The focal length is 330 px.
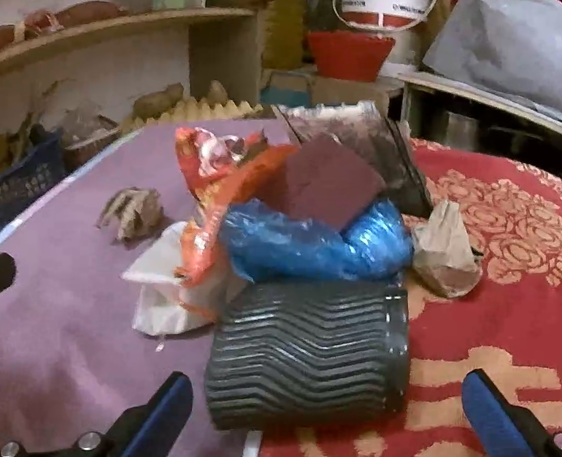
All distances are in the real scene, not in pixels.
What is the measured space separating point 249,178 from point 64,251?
0.661ft

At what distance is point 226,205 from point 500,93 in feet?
2.767

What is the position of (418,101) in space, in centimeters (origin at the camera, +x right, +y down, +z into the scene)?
(33.8, -33.8, 75.6)

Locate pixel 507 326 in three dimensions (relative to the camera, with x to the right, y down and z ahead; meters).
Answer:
(0.139, 0.057, 0.162)

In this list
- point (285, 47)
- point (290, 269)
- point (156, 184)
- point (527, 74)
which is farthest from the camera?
point (285, 47)

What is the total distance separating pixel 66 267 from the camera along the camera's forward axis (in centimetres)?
22.7

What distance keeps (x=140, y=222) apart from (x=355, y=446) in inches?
8.48

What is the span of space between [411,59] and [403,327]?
99.3cm

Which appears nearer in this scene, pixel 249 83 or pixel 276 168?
pixel 276 168

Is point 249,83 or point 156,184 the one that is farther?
point 249,83

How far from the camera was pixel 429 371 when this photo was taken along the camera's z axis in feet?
0.468

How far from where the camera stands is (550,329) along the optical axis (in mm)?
156

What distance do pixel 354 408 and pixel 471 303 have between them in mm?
127

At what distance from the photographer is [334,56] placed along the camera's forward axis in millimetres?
723

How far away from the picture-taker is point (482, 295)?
18.7 centimetres

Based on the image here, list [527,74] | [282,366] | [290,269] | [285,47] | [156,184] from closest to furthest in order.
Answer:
[282,366]
[290,269]
[156,184]
[527,74]
[285,47]

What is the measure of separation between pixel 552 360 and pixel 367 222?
0.475 feet

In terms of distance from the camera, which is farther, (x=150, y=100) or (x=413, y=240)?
(x=150, y=100)

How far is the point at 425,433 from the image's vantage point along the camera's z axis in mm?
115

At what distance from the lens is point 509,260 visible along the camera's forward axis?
21.6cm

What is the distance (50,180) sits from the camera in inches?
18.22

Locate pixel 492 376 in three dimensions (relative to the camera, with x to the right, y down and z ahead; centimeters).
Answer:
(11.0, 7.6, 13.4)

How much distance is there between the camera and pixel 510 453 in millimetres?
57
